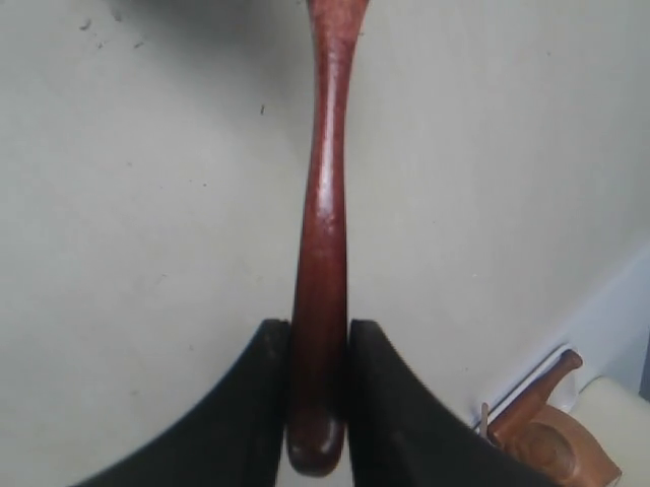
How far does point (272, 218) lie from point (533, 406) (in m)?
0.453

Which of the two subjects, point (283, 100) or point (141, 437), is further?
point (141, 437)

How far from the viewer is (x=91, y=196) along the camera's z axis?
22.3 cm

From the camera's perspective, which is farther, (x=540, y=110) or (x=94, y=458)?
(x=540, y=110)

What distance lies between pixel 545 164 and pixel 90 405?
377 mm

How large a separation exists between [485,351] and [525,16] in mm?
332

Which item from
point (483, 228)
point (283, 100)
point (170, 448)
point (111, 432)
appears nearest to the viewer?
point (170, 448)

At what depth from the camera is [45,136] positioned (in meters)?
0.202

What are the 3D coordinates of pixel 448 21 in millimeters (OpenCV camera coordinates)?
(72, -117, 293)

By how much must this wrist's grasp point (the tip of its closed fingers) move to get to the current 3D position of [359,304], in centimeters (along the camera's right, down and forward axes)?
(2.6, 2.8, 24.6)

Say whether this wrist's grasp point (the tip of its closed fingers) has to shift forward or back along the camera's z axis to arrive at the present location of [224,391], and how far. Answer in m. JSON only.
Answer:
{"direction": "back", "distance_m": 0.037}

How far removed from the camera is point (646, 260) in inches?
25.95

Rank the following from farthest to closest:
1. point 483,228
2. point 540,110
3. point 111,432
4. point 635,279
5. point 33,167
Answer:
point 635,279
point 483,228
point 540,110
point 111,432
point 33,167

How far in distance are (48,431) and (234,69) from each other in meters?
0.211

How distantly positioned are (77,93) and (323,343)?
15.5 cm

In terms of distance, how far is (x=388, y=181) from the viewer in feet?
1.065

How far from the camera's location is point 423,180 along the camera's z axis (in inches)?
13.53

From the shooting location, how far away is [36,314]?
0.233m

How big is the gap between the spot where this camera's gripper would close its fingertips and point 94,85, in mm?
152

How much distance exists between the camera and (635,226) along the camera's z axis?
1.951 ft

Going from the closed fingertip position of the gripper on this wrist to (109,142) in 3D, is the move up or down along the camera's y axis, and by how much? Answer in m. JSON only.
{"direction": "up", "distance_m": 0.067}

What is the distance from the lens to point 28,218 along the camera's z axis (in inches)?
8.36

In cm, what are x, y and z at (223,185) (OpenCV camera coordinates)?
(-5.1, -2.0, 25.7)

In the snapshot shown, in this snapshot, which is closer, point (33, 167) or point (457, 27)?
point (33, 167)

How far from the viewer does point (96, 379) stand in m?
0.268

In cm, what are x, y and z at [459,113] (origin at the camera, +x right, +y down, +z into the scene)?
(9.0, -7.3, 33.4)

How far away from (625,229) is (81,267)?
57.6 cm
